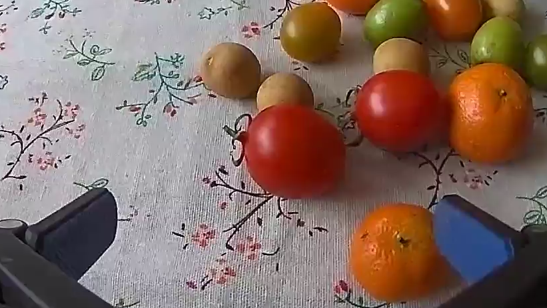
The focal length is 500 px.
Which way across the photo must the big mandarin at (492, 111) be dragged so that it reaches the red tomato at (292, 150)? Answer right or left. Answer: left
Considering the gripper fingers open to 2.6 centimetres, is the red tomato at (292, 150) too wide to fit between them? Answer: yes
